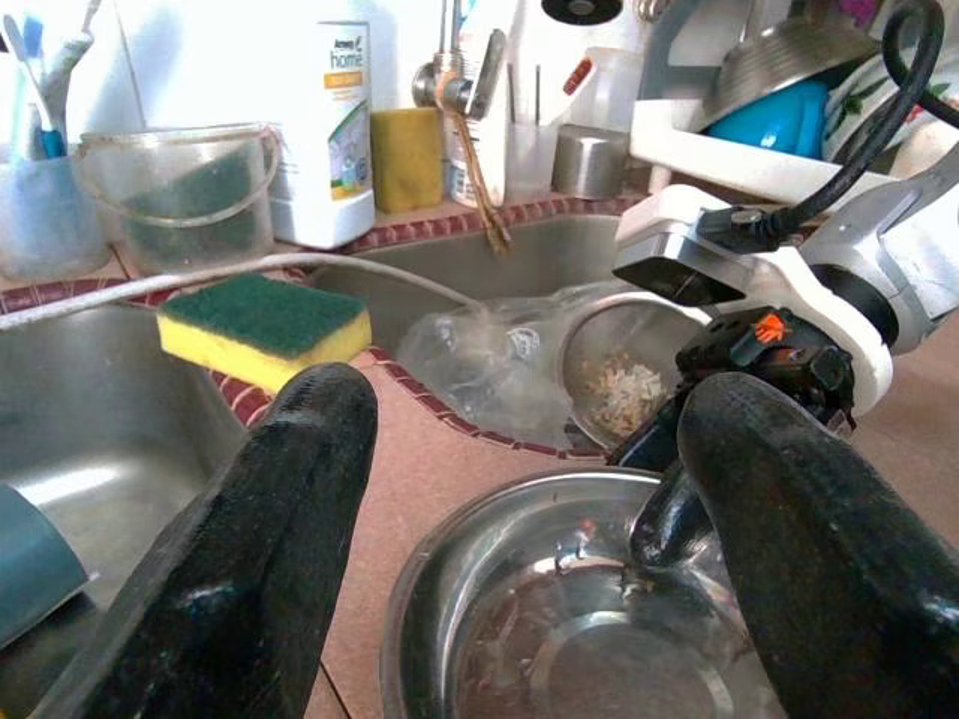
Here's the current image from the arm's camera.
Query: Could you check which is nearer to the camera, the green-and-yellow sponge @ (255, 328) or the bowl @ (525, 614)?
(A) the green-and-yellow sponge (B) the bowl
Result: B
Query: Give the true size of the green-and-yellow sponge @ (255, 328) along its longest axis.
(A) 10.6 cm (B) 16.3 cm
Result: A
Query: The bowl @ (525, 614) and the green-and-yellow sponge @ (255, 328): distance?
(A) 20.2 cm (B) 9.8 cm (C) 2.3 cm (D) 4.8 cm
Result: A
